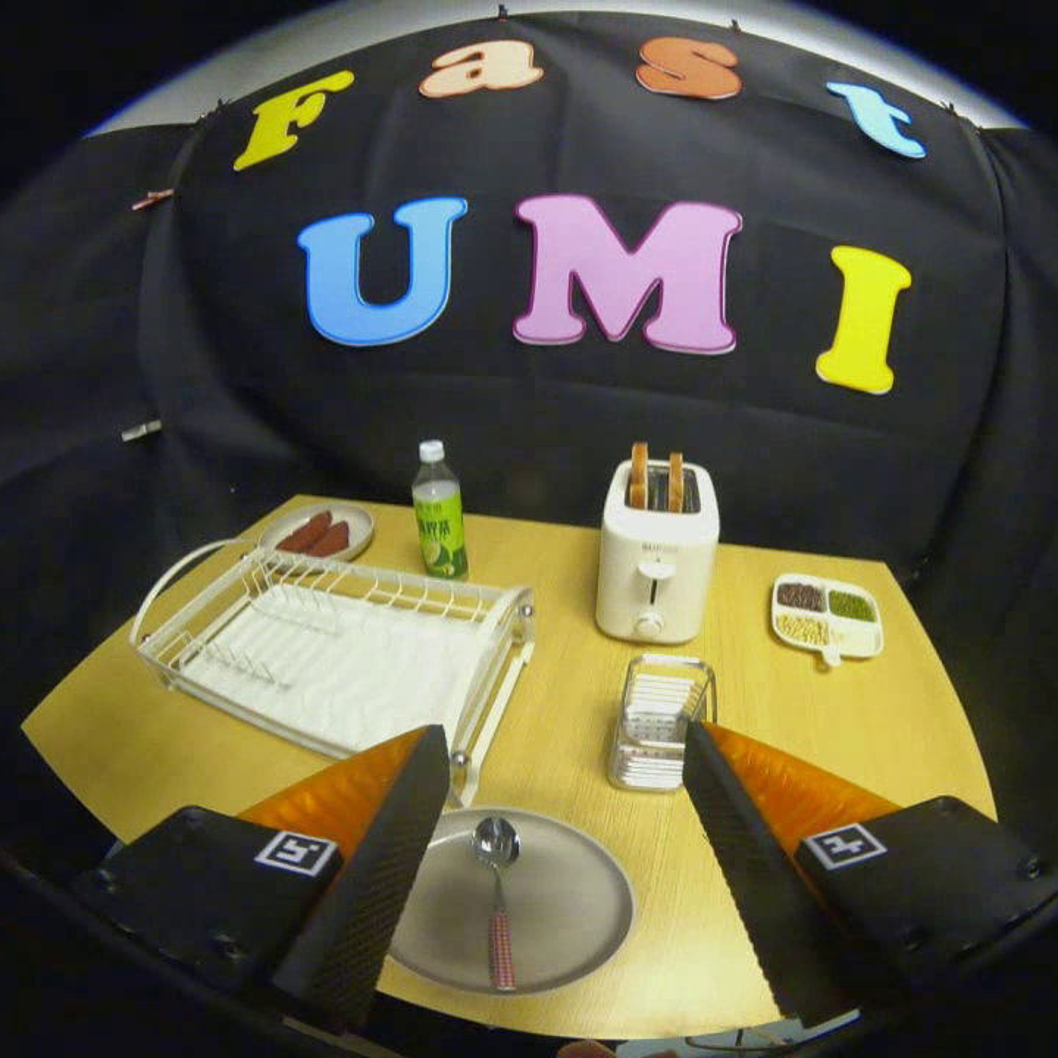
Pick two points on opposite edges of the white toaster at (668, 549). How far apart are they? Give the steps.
Actual size ~ 11.5 cm
Edge pixels: (602, 536), (714, 558)
Apparent size = sqrt((714 - 602)**2 + (558 - 536)**2) = 114 px
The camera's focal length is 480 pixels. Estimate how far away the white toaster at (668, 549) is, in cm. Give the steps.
Depth = focal length * actual size / apparent size = 480 * 11.5 / 114 = 48.4 cm
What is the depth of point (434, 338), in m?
0.700
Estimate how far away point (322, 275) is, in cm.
64.1
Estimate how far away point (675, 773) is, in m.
0.322
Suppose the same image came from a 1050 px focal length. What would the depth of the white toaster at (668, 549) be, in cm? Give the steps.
Depth = focal length * actual size / apparent size = 1050 * 11.5 / 114 = 105.9 cm
